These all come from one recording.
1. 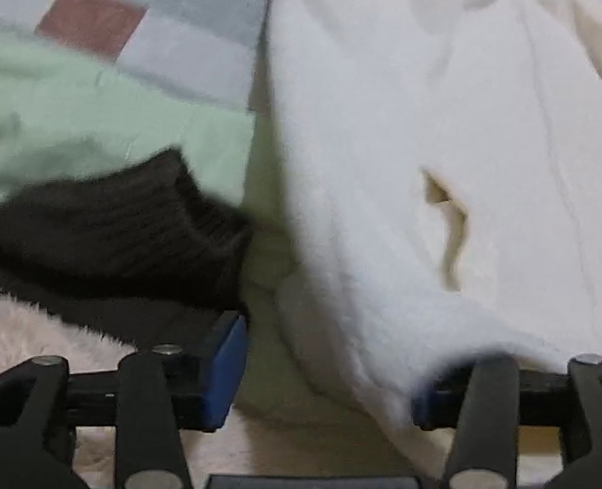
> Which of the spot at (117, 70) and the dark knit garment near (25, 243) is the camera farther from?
The spot at (117, 70)
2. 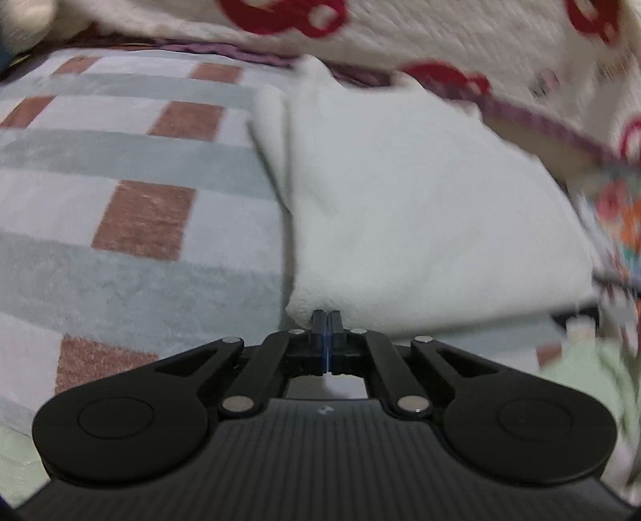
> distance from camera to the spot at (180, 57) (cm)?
34.7 cm
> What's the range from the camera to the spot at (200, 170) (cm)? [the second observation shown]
23.9 cm
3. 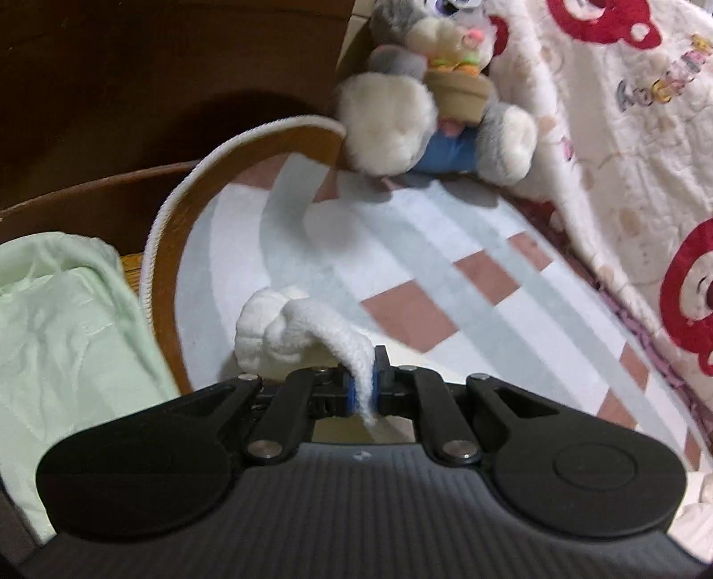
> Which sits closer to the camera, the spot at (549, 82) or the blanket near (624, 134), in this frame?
The blanket near (624, 134)
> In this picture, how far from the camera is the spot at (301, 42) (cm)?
21.3 cm
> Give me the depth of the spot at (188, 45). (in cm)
16.9 cm
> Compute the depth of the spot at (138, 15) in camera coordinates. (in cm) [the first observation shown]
37.8 cm
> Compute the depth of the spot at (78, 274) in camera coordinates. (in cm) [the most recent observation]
16.5 cm
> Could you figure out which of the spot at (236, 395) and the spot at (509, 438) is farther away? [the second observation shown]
The spot at (236, 395)
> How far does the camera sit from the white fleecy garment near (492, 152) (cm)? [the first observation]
42.0 cm
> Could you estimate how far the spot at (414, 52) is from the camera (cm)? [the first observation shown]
42.8 cm
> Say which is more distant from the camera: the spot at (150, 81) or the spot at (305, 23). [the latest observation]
The spot at (305, 23)
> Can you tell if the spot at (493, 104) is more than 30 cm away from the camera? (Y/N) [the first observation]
Y
